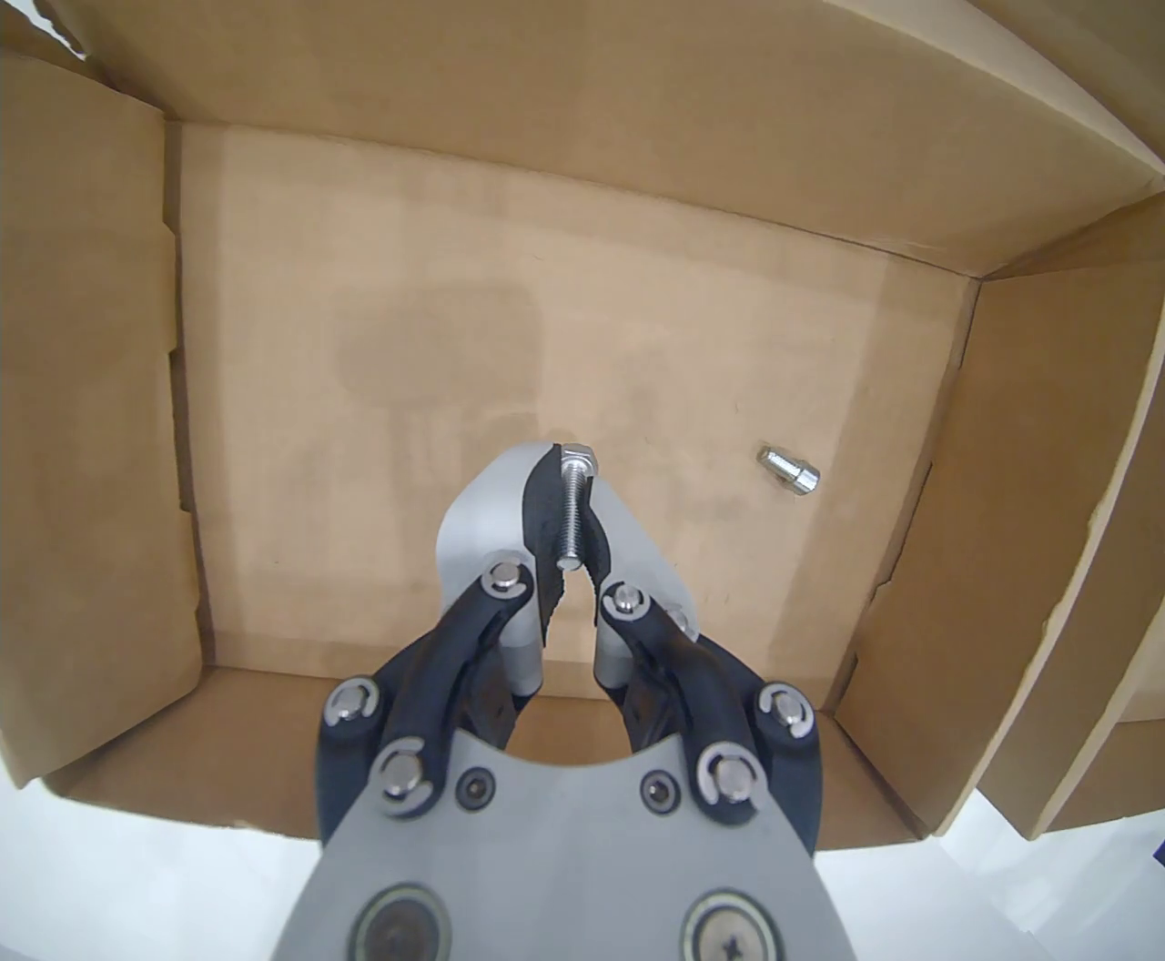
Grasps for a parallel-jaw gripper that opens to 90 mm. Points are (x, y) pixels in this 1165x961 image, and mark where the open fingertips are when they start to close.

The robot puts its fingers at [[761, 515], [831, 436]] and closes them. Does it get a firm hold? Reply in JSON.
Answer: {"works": true}

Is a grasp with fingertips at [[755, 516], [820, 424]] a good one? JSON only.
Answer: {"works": true}

